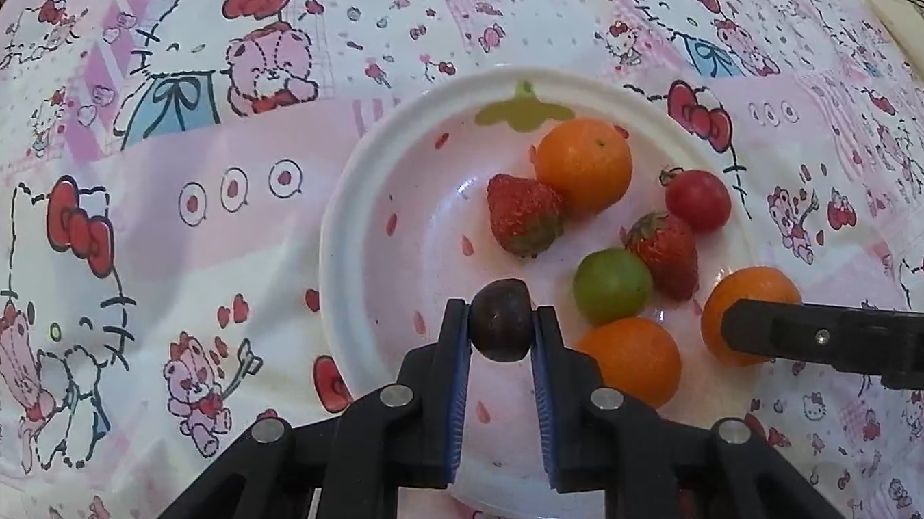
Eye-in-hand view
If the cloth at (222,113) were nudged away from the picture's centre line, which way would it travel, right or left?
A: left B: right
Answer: A
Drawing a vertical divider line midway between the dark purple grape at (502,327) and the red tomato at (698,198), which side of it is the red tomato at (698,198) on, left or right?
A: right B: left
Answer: A
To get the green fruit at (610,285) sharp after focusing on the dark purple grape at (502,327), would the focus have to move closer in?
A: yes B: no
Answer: B
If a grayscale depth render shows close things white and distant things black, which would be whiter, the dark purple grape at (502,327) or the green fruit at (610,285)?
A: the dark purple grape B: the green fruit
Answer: A
